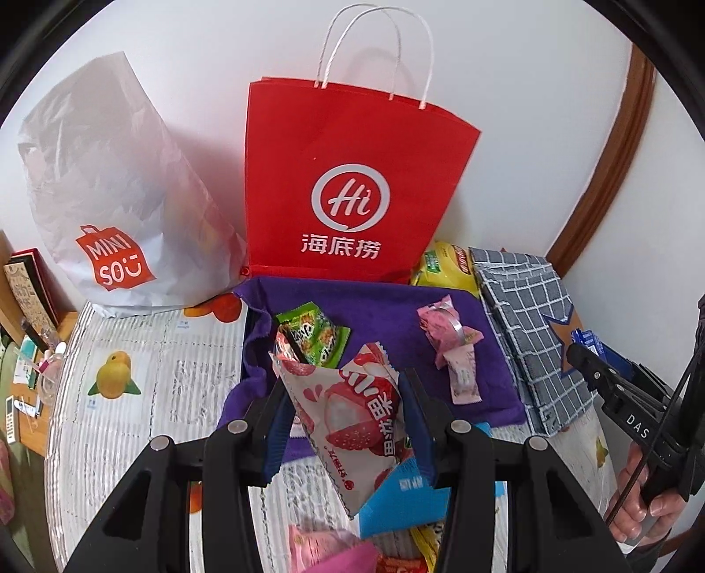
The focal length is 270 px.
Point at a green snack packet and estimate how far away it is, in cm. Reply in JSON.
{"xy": [315, 335], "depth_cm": 28.6}
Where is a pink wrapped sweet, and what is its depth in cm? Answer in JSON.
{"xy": [449, 340], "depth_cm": 32.8}
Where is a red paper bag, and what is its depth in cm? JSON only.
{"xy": [352, 184], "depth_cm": 26.1}
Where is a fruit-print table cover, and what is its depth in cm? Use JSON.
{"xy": [132, 353], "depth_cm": 25.7}
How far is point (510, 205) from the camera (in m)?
0.443
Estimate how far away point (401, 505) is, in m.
0.176
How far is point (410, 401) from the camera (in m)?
0.095
